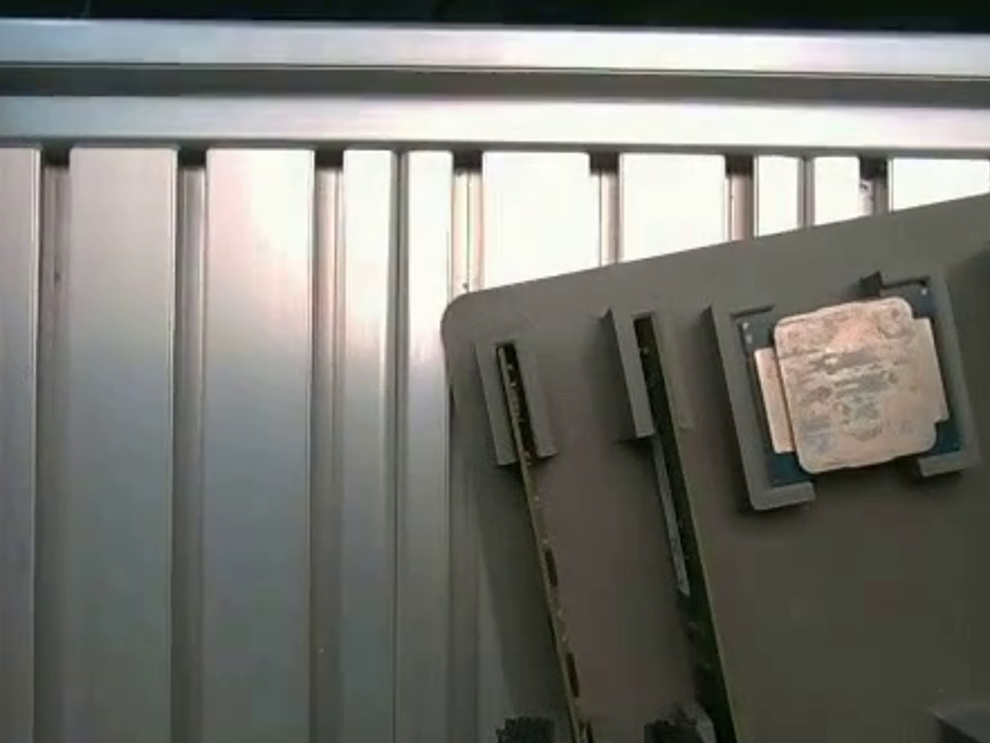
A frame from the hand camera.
- Turn this photo 90° to the right: does the ram at 553,571 end up above or below the square silver processor at 854,382?
- Above
- Would a hand coming straight in from the right edge of the frame pass the square silver processor at 854,382's horizontal position before reaching the ram at 553,571's?
- Yes
- Suppose the image is rotated 180 degrees. Which of the square silver processor at 854,382 or the ram at 553,571 would end up nearer the top edge?
- The ram
- To drag a selection box from the center of the square silver processor at 854,382 to the center of the ram at 553,571 in top-origin pixel coordinates, would the y displacement be negative or positive?
- Positive
